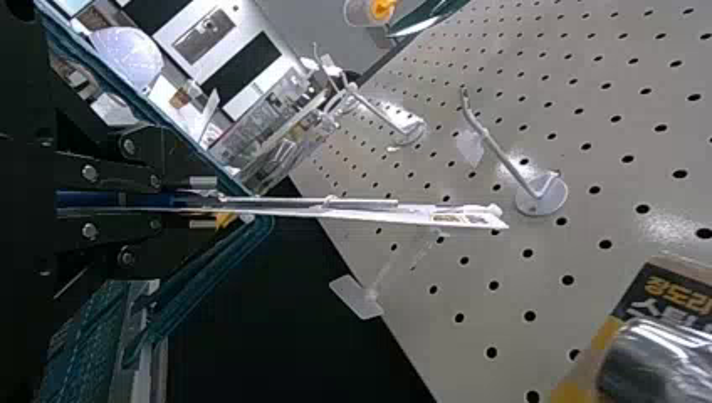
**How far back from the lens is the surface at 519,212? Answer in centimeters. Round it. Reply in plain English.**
Seen from the camera, the surface at 519,212 lies at a depth of 25 cm.

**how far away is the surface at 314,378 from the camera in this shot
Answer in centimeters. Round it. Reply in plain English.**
In camera coordinates, the surface at 314,378 has a depth of 29 cm.

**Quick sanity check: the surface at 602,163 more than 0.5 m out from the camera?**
No.

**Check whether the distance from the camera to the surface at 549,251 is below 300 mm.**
Yes.

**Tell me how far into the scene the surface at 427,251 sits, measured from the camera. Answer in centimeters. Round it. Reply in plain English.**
The range from the camera to the surface at 427,251 is 27 cm.

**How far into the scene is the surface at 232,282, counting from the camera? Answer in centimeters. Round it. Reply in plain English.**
The camera sees the surface at 232,282 at a depth of 47 cm.

